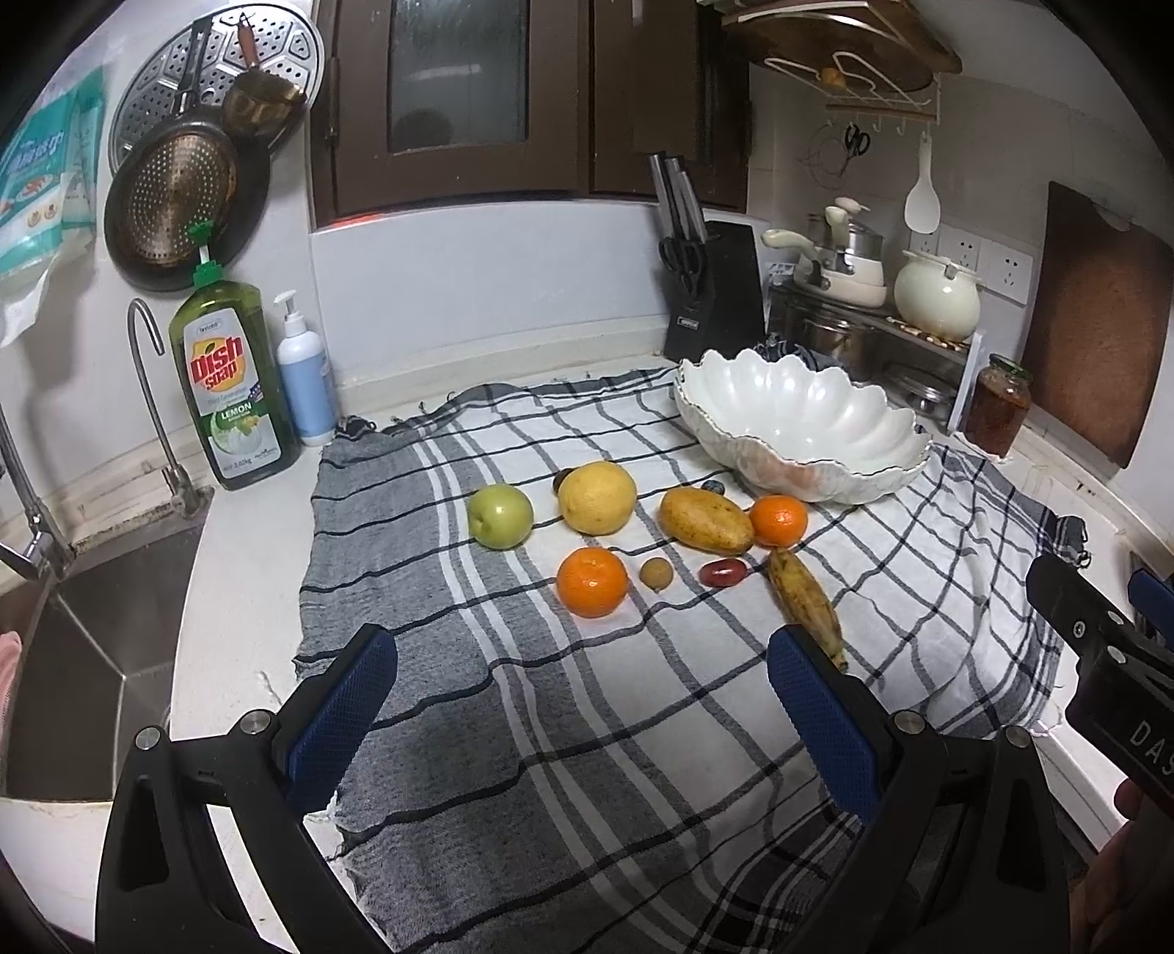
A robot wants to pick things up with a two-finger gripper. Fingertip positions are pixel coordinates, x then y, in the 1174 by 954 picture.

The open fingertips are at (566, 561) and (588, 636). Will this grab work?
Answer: Yes

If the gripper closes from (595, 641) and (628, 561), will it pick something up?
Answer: Yes

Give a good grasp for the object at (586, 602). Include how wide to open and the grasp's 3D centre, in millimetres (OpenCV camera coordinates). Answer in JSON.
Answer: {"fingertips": [[550, 614], [638, 585]], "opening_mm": 63, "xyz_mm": [8, 65, 288]}

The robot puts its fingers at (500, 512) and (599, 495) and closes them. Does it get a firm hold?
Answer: No

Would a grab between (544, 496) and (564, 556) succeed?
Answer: No

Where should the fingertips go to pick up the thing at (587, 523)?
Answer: [[547, 510], [646, 504]]

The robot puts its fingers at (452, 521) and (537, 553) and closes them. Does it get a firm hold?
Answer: Yes

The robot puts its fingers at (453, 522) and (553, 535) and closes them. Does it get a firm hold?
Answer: Yes

